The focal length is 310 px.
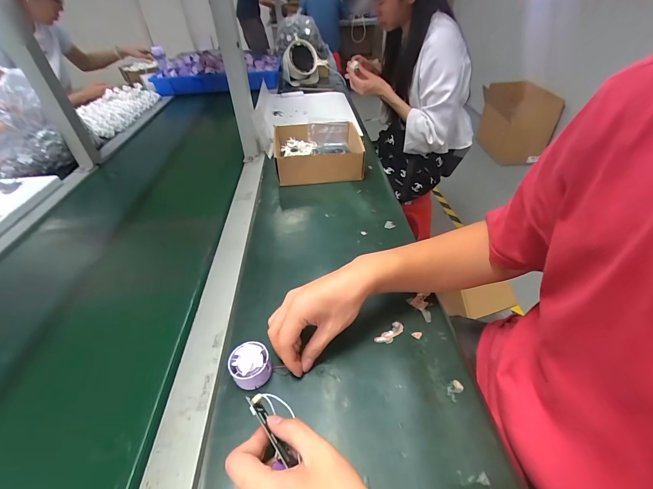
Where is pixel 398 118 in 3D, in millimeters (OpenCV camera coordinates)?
(247, -434, 1062)

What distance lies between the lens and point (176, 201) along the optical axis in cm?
78.1

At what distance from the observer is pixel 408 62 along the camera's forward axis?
104.7cm

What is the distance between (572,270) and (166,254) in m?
0.746

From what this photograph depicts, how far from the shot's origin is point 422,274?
40.0 centimetres

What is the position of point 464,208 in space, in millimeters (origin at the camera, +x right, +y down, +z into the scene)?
(913, -239, 2042)

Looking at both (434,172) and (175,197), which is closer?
(175,197)

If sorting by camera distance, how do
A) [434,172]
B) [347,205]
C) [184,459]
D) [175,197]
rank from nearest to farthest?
[184,459] < [347,205] < [175,197] < [434,172]

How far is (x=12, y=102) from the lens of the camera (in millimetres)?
673

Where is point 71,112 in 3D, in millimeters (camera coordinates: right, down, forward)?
(-588, -304, 712)

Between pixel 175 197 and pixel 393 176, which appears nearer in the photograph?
pixel 175 197

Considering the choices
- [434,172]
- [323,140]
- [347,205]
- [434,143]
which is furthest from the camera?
[434,172]

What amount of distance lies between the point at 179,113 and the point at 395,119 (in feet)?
2.639

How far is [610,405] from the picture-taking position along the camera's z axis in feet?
0.817

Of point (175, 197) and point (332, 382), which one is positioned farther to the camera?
point (175, 197)

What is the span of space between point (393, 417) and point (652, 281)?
0.251 meters

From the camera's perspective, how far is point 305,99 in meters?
1.213

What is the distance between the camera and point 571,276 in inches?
11.49

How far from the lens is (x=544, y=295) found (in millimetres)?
341

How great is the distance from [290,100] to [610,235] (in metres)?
1.094

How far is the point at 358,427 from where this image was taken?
0.320m

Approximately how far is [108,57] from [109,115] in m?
0.528

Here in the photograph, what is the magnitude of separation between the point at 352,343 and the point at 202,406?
0.616 feet
